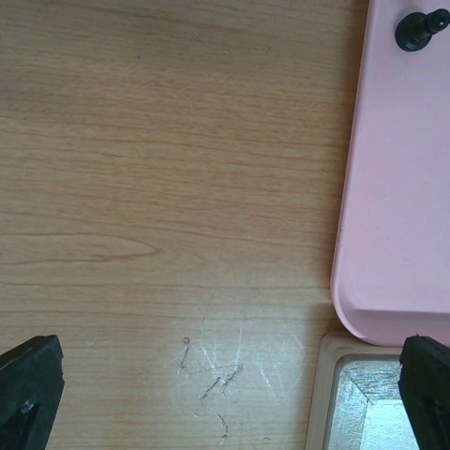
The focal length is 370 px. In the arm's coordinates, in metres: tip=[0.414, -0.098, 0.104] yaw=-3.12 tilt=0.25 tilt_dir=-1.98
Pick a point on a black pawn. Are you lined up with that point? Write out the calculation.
Black pawn: at (414, 32)
Going straight down, the gripper lands at: (212, 260)
Error right in the picture ≈ 0.088 m
Error up in the picture ≈ 0.103 m
Picture right, in the arm's axes = (cos(yaw), sin(yaw)) = (cos(-3.12), sin(-3.12)) = (-1.000, -0.022)
Picture up, in the arm's axes = (-sin(yaw), cos(yaw)) = (0.022, -1.000)
Move = error right * picture right + error up * picture up = 0.088 * (-1.000, -0.022) + 0.103 * (0.022, -1.000) = (-0.086, -0.105) m
New position = tip + move = (0.414, -0.098) + (-0.086, -0.105) = (0.328, -0.203) m
Length of the move = sqrt((-0.086)^2 + (-0.105)^2) = 0.136 m
Lined up (within 0.02 m)? 0.136 >= 0.02, so no
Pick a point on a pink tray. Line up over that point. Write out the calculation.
Pink tray: at (433, 257)
Going straight down, the gripper lands at: (212, 260)
Error right in the picture ≈ 0.115 m
Error up in the picture ≈ -0.002 m
Picture right, in the arm's axes = (cos(yaw), sin(yaw)) = (cos(-3.12), sin(-3.12)) = (-1.000, -0.022)
Picture up, in the arm's axes = (-sin(yaw), cos(yaw)) = (0.022, -1.000)
Move = error right * picture right + error up * picture up = 0.115 * (-1.000, -0.022) + (-0.002) * (0.022, -1.000) = (-0.115, -0.001) m
New position = tip + move = (0.414, -0.098) + (-0.115, -0.001) = (0.299, -0.099) m
Length of the move = sqrt((-0.115)^2 + (-0.001)^2) = 0.115 m
Lined up before the move (within 0.02 m)? 0.115 >= 0.02, so no
